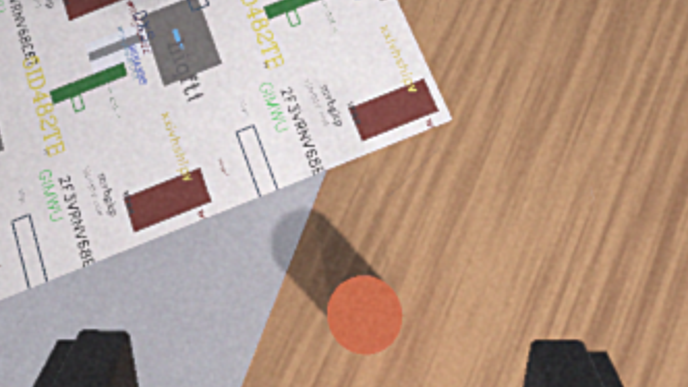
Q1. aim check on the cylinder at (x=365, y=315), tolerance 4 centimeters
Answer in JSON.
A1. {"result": false}

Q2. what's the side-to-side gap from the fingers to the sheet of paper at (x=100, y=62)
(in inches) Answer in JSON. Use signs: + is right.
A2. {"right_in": -4.7}

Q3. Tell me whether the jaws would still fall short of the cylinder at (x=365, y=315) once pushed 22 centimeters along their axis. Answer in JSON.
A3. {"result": false}

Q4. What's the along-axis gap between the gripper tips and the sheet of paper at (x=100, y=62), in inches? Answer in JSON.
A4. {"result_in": 8.3}

